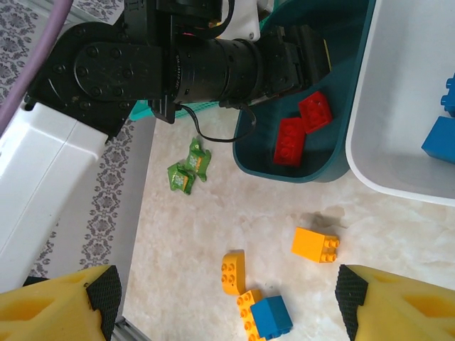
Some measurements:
In a left-right flipped copy of this image, is the blue lego seen at 272,320 to the right or left of the gripper?

Left.

Would nudging the blue lego seen at 272,320 a little to the right in the camera's view make the gap between the blue lego seen at 272,320 and the gripper larger or smaller?

Larger.

